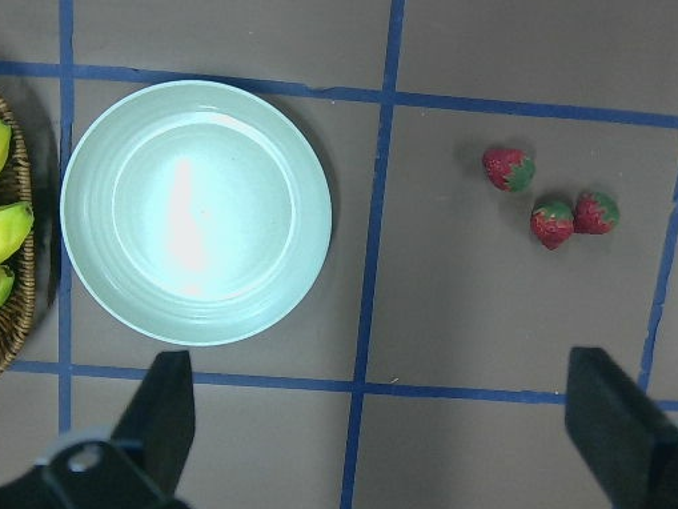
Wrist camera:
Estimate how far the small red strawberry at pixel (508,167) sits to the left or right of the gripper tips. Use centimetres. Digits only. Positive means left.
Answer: -10.9
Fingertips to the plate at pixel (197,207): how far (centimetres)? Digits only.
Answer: 33.7
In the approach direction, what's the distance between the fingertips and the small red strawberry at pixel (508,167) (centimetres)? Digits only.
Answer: 30.8
